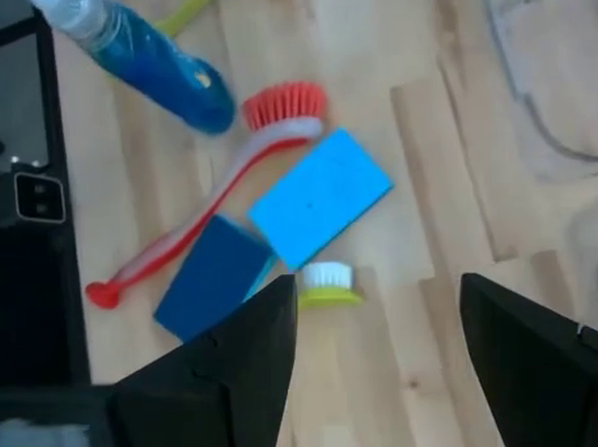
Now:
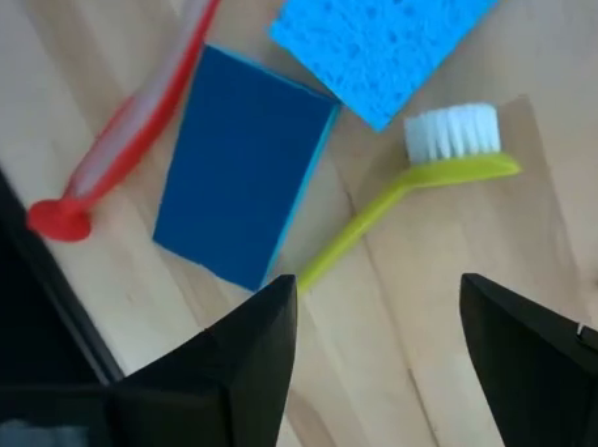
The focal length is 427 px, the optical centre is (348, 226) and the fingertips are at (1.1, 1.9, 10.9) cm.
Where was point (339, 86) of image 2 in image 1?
[275, 244]
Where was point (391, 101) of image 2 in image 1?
[301, 255]
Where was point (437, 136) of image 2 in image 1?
[320, 274]
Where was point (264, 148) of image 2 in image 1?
[230, 270]
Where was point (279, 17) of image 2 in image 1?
[252, 207]
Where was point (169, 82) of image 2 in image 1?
[190, 230]
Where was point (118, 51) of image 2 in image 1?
[168, 210]
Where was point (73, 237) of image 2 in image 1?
[106, 306]
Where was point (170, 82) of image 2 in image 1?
[190, 230]
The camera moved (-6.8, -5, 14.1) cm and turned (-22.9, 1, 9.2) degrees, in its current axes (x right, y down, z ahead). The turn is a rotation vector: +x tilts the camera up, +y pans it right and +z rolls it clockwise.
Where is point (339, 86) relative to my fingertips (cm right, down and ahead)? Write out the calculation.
Same point in image 1: (275, 244)
Lens distortion: small
Without the rotation = (275, 244) rotated by (22.9, -1, -9.2) degrees = (252, 80)
Disparity in x = 252 - 339 = -87 px
Pixels from centre = 252 - 348 = -96 px
Depth = (focal length · move right - pixels from centre · move ahead) / disparity = (427 · (-6.8) - (-96) · 14.1) / (-87) = (-2903.6 - (-1353.6)) / (-87) = -1550 / (-87) = 17.8 cm
Right of the camera = (x - centre x) · depth / focal length = (339 - 348) · 17.8 / 427 = -0.4 cm
Down from the camera = (y - centre y) · depth / focal length = (86 - 226) · 17.8 / 427 = -5.8 cm
From the fingertips = (right, down, depth) - fingertips = (-0.4, -5.8, 17.8) - (1.1, 1.9, 10.9) = (-1.5, -7.7, 6.9) cm
Would the fingertips close on that exact spot? no
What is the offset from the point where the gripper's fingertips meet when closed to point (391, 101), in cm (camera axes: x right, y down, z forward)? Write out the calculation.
Same point in image 1: (301, 255)
Lens distortion: small
Without the rotation = (301, 255) rotated by (22.9, -1, -9.2) degrees = (282, 88)
Disparity in x = 282 - 391 = -109 px
Pixels from centre = 282 - 348 = -66 px
Depth = (focal length · move right - pixels from centre · move ahead) / disparity = (427 · (-6.8) - (-66) · 14.1) / (-109) = (-2903.6 - (-930.6)) / (-109) = -1973 / (-109) = 18.1 cm
Right of the camera = (x - centre x) · depth / focal length = (391 - 348) · 18.1 / 427 = 1.8 cm
Down from the camera = (y - centre y) · depth / focal length = (101 - 226) · 18.1 / 427 = -5.3 cm
From the fingertips = (right, down, depth) - fingertips = (1.8, -5.3, 18.1) - (1.1, 1.9, 10.9) = (0.7, -7.2, 7.2) cm
Would the fingertips close on that exact spot? no
